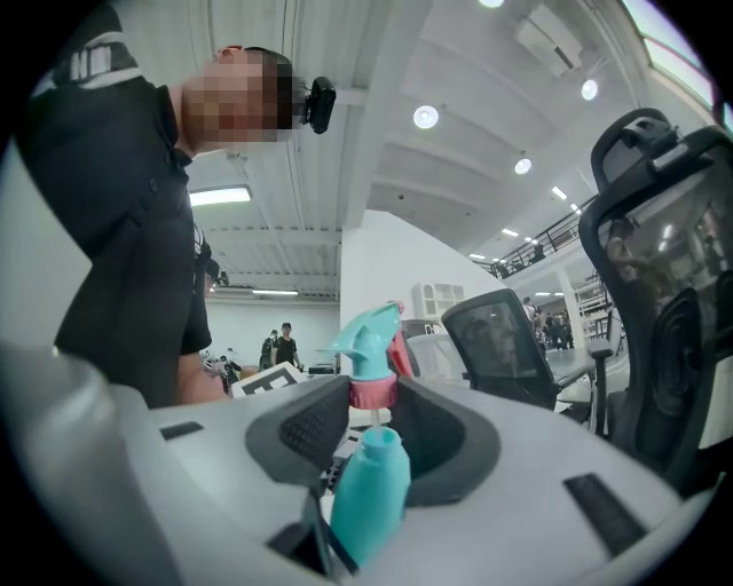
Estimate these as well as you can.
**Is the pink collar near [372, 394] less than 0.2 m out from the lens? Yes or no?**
Yes.

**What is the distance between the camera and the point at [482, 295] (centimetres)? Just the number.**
52.8

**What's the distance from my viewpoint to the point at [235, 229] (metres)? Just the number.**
2.267

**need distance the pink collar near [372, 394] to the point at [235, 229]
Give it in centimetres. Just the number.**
328.9

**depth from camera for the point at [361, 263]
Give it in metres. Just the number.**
2.063

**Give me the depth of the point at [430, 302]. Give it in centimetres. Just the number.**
284.7

